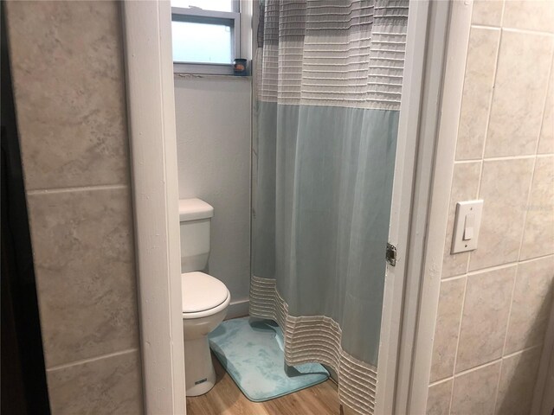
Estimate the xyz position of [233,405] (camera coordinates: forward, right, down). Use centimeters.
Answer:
(196, -19, 88)

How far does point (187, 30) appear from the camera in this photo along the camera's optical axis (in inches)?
90.7

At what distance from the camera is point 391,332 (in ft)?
3.34

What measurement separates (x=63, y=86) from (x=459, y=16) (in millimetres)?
688

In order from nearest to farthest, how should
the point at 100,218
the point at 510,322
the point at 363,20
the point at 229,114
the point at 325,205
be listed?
1. the point at 100,218
2. the point at 510,322
3. the point at 363,20
4. the point at 325,205
5. the point at 229,114

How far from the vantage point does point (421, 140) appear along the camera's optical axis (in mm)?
891

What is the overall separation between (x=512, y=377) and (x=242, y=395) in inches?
48.6

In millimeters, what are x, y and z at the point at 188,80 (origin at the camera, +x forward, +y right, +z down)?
(2277, -458, -654)

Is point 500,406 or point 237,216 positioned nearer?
point 500,406

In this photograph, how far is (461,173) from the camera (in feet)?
3.00

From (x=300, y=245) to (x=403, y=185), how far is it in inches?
42.5

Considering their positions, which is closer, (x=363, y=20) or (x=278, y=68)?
(x=363, y=20)

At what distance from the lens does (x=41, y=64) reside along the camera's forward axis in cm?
57

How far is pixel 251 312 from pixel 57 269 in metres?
1.96

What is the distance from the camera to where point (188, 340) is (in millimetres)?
1992

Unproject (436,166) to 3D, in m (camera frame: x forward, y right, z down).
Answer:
(0.88, 0.32, -0.08)

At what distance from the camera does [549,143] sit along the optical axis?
1.00 metres

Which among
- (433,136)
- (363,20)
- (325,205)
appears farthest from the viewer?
(325,205)

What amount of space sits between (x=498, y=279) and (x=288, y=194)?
1.21 m

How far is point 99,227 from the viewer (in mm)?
656

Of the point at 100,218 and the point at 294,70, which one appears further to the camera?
the point at 294,70

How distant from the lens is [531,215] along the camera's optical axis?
1031 millimetres

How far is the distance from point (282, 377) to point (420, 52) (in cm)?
172
